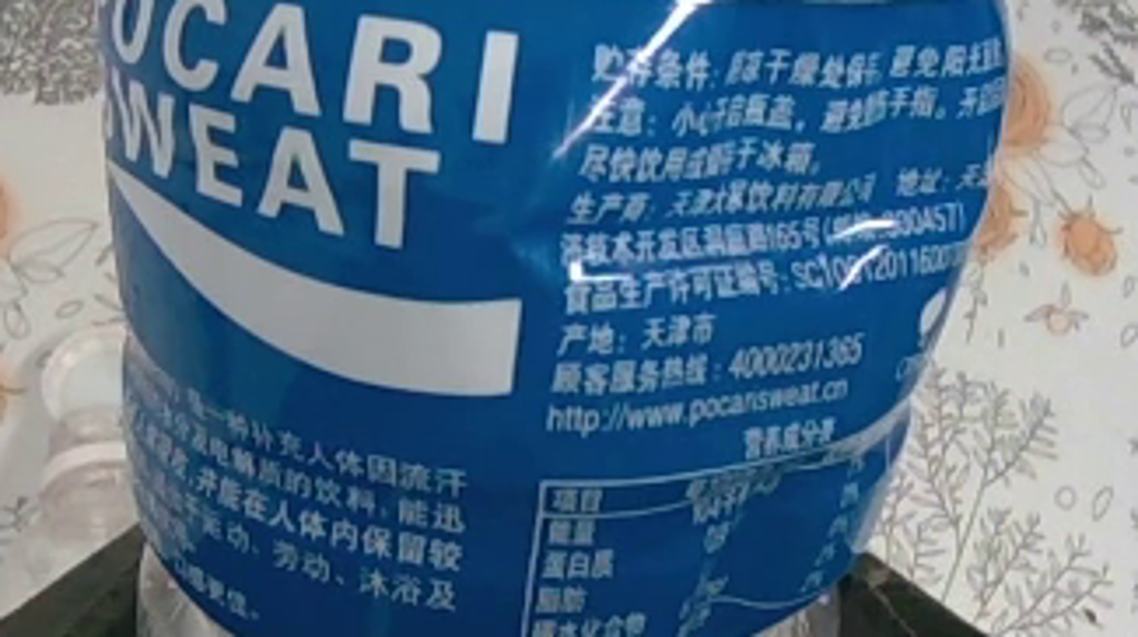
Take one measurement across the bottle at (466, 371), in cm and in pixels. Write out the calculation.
Real size: about 5.4 cm
Endpoints: (127, 371), (915, 371)
Size in pixels = 915 - 127 = 788 px
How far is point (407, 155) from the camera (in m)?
0.07
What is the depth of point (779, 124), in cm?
7.7
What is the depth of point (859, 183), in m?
0.08
